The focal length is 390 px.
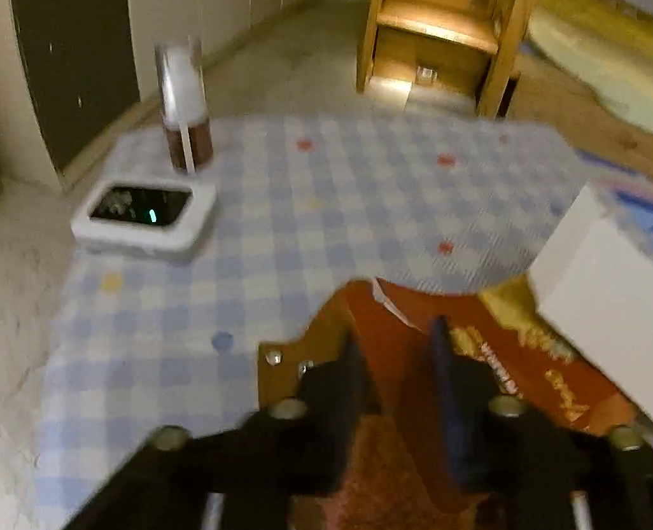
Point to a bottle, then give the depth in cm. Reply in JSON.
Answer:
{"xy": [184, 111], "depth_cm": 23.8}

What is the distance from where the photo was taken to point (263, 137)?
0.307m

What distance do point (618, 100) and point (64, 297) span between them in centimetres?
142.5

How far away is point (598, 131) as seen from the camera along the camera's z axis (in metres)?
1.048

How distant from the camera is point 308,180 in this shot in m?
0.274

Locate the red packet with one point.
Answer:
[397,384]

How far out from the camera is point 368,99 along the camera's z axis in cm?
123.9

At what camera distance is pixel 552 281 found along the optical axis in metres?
0.170

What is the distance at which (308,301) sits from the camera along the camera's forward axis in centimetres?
20.9

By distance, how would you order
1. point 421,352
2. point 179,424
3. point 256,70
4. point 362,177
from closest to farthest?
1. point 421,352
2. point 179,424
3. point 362,177
4. point 256,70

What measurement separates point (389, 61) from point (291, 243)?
1.292 meters

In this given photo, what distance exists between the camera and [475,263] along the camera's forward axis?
0.231m

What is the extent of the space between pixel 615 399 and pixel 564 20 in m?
1.472

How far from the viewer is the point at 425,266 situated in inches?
8.98

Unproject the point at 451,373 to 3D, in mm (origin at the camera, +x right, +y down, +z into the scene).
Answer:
(30, 28, 92)

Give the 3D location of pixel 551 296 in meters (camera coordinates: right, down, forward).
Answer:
(0.107, 0.017, 0.166)

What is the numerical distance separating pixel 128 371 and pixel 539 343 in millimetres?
201

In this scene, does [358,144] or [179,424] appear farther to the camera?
[358,144]

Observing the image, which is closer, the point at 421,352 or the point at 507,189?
the point at 421,352
